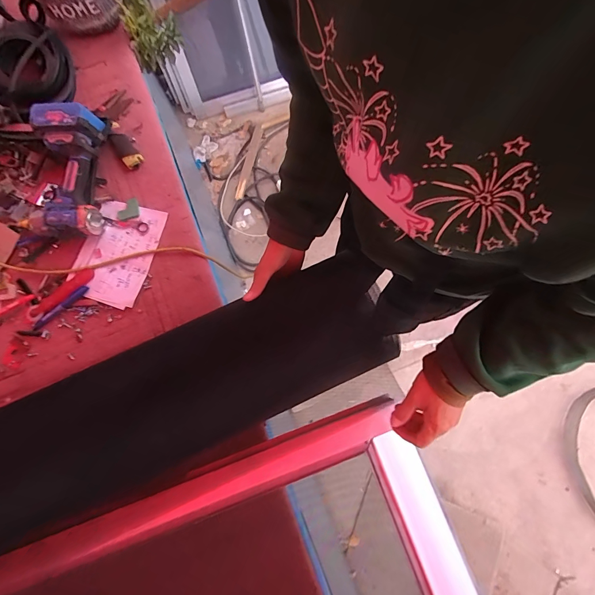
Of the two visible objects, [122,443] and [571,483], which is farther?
[571,483]

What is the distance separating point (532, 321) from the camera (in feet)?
1.150

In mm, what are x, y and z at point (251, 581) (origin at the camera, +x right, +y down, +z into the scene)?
(-80, 489, 572)

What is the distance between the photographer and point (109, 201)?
2.324 ft

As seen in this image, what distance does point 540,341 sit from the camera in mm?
338

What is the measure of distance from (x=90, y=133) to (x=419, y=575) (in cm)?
98.1

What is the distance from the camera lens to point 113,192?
0.717 m

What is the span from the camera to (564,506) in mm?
1194

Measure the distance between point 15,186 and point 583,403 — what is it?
186.8 cm

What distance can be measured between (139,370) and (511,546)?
1397 millimetres

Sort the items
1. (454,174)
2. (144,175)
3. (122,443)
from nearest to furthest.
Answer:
(454,174) < (122,443) < (144,175)

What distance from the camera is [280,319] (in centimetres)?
57.1

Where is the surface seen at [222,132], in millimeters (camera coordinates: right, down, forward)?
(-353, -784, 1574)

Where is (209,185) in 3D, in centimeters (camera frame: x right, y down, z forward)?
(-39.6, -50.8, 149.9)

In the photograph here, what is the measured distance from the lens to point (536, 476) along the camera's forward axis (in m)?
1.211

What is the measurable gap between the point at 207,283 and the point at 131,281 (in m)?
0.154

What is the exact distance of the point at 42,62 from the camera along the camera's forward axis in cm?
72.4

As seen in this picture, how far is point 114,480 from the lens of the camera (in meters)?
0.496

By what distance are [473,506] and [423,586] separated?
862mm

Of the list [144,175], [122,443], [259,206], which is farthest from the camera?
[259,206]

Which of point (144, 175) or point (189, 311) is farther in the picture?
point (144, 175)

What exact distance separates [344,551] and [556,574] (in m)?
0.719

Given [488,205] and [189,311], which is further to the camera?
[189,311]
